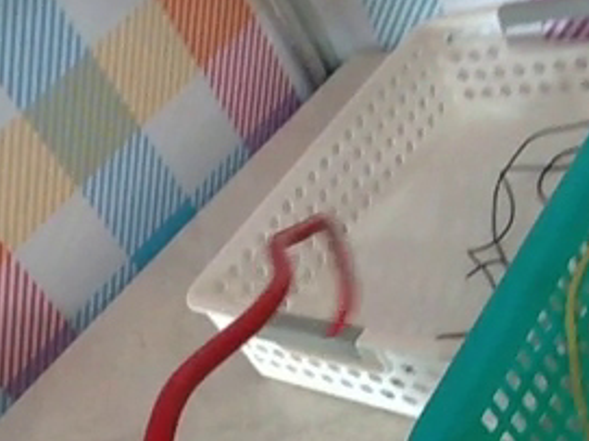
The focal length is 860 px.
Camera distance of the teal basket at x=561, y=396? Answer in a sentence. Answer: In camera coordinates, the teal basket at x=561, y=396 has a depth of 36.6 cm.
What is the distance between the camera and the white basket at x=431, y=111? Answer in a sentence. Answer: The camera is separated from the white basket at x=431, y=111 by 66.8 cm.
Quick check: how far is the white basket at x=431, y=111 from the surface at x=450, y=35? Answer in a sentence. Answer: The real-world distance between the white basket at x=431, y=111 and the surface at x=450, y=35 is approximately 5.5 cm.
Give an estimate of the distance between the teal basket at x=561, y=396 and the surface at x=583, y=5. Answer in a sentence. Answer: The vector from the teal basket at x=561, y=396 to the surface at x=583, y=5 has a length of 30.1 cm.
how far away is the surface at x=170, y=266 from the camera in this shot
Answer in a sentence. Answer: The estimated depth of the surface at x=170, y=266 from the camera is 73.5 cm.
The surface at x=579, y=53 is how far from the camera? Answer in a sentence. Answer: The distance between the lens and the surface at x=579, y=53 is 60.0 cm.
What's the depth of the surface at x=422, y=313 in this frame? Answer in a sentence. Answer: From the lens, the surface at x=422, y=313 is about 53.4 cm away.
